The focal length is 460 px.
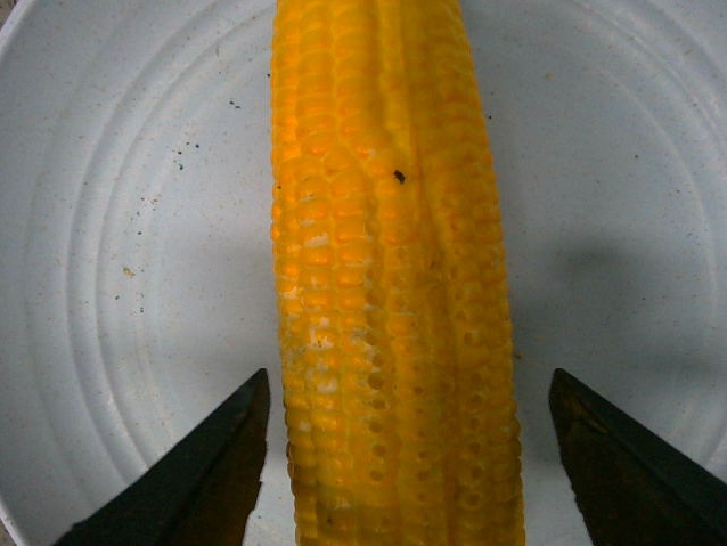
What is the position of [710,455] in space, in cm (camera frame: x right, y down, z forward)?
(9.2, 4.8, 11.8)

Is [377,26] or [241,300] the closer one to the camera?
[377,26]

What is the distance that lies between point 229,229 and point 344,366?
2.44 inches

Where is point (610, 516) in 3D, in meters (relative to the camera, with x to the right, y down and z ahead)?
(0.044, 0.043, 0.079)

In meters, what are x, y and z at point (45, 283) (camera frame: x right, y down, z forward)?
(-0.082, 0.003, 0.116)

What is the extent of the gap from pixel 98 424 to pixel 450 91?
0.400 feet

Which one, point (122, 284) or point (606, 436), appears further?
point (122, 284)

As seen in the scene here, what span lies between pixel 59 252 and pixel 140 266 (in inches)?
0.76

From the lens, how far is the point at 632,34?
10.9 cm

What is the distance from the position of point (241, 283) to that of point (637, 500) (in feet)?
0.323

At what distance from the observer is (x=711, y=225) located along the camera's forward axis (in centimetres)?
11.4

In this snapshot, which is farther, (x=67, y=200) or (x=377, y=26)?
(x=67, y=200)

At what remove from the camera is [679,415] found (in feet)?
0.392

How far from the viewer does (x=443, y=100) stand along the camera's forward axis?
0.078 metres

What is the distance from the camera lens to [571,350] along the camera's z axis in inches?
4.72

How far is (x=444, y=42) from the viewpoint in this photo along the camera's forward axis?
8.0 cm

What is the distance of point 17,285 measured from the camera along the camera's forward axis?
0.370 feet

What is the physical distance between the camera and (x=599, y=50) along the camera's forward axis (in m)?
0.111

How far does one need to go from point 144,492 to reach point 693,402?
5.15 inches

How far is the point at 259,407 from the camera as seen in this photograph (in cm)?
9.0
